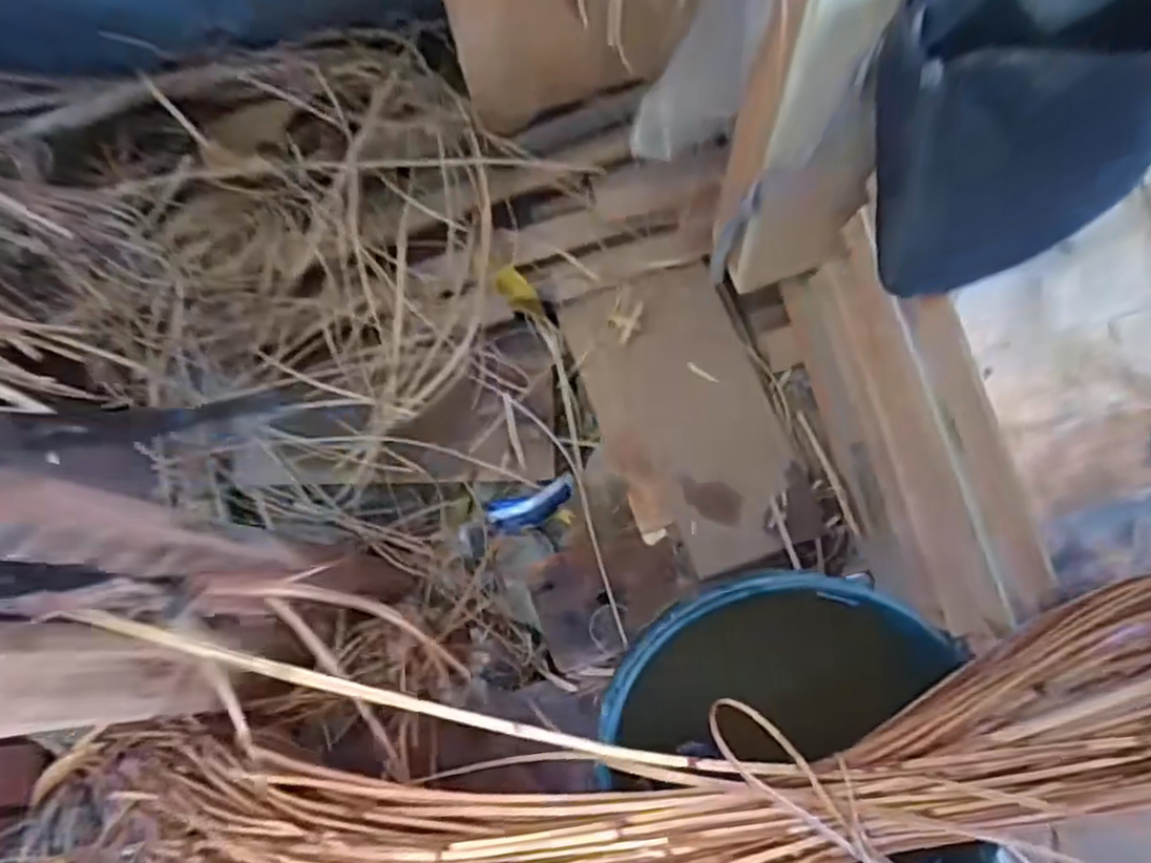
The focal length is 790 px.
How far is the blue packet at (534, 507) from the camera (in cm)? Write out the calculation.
Opposite edges: (486, 521), (573, 490)
True size ≈ 12.2 cm
Apparent size = √((573 - 486)² + (521 - 490)²) = 92 px
Depth = focal length · true size / apparent size = 790 · 12.2 / 92 = 104.8 cm
